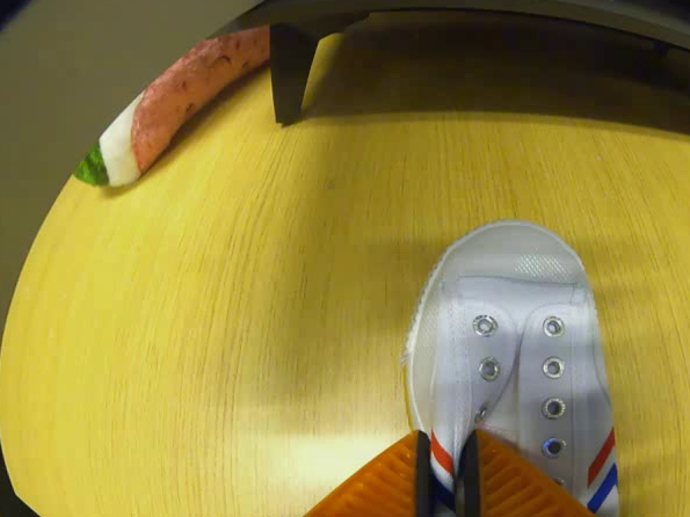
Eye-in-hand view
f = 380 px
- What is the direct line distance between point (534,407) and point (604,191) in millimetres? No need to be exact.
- 169 mm
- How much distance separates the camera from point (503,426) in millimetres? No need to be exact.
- 109 mm from the camera.
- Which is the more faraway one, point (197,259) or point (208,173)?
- point (208,173)
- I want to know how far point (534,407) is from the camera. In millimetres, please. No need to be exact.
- I'd say 109 mm.
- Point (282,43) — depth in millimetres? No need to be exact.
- Approximately 207 mm.
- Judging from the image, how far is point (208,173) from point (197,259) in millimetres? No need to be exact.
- Estimated: 83 mm.
